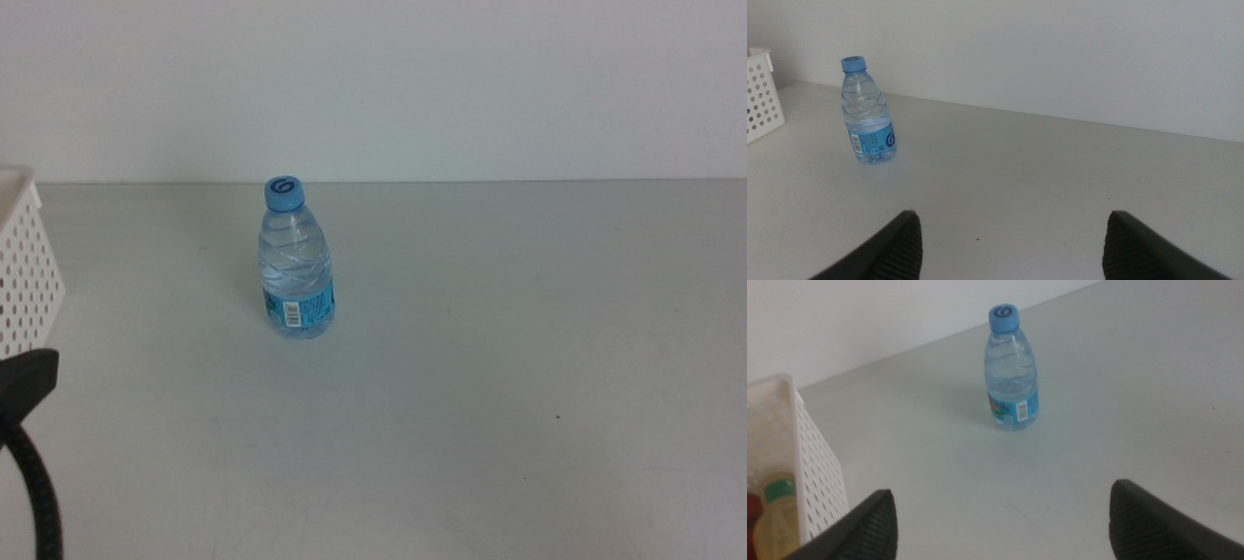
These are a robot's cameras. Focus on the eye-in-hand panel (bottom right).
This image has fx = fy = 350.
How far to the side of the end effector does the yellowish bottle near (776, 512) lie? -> 0.230 meters to the left
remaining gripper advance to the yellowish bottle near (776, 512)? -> 0.206 meters
